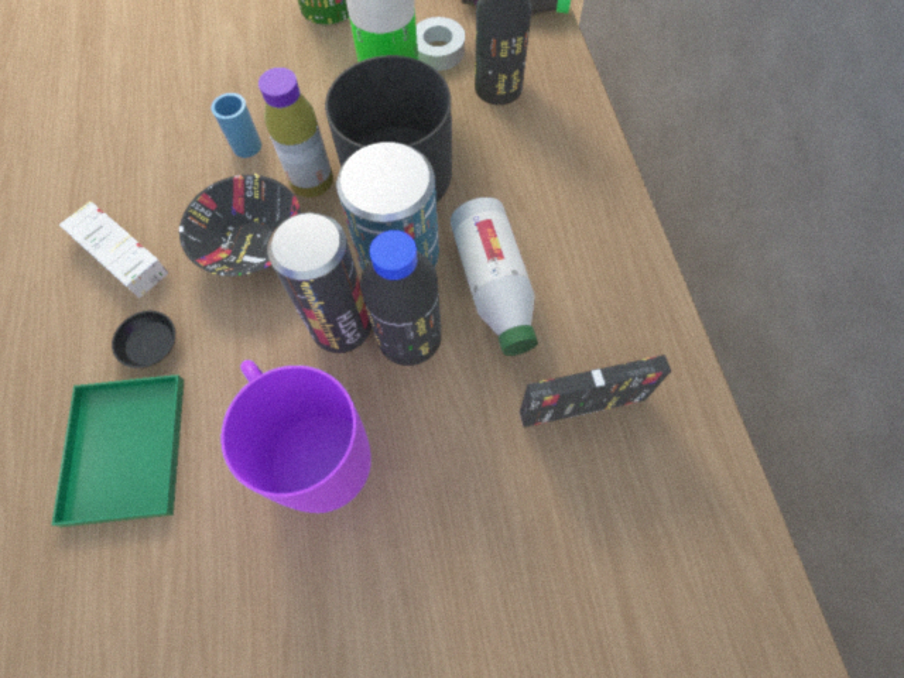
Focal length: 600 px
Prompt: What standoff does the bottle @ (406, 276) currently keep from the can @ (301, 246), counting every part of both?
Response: roughly 0.5 cm

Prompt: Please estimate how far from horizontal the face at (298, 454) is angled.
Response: roughly 0°

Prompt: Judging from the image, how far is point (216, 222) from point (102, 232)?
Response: roughly 9.9 cm

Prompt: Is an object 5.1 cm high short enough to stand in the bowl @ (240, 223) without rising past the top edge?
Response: no

